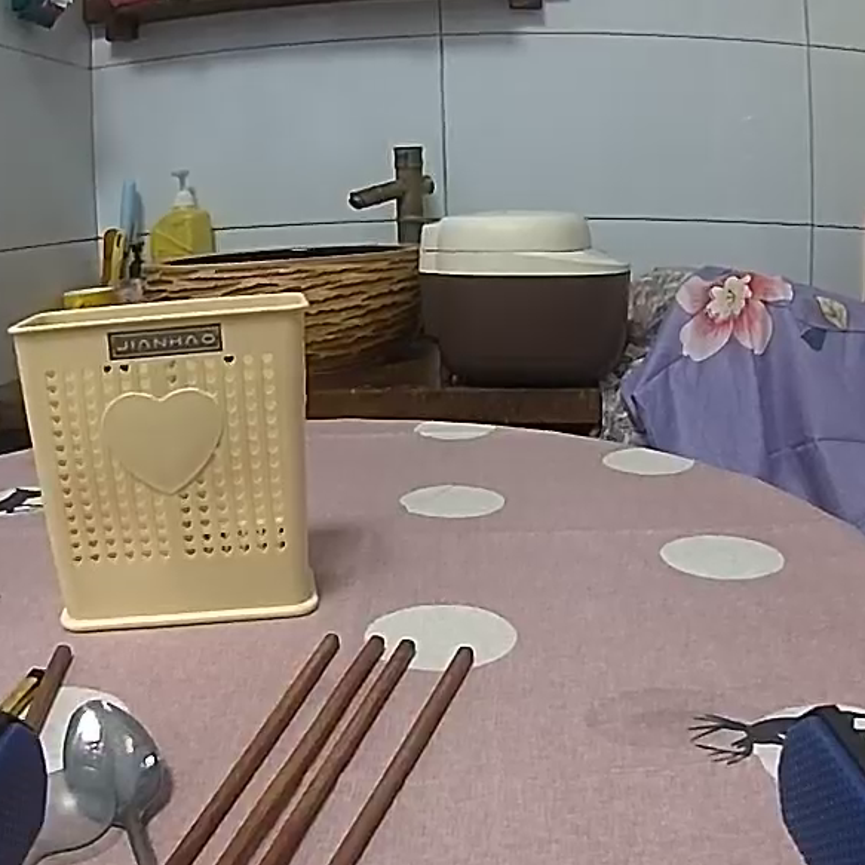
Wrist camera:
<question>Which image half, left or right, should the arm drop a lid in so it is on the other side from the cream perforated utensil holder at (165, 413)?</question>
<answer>Right</answer>
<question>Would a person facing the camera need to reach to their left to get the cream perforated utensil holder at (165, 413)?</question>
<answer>No</answer>
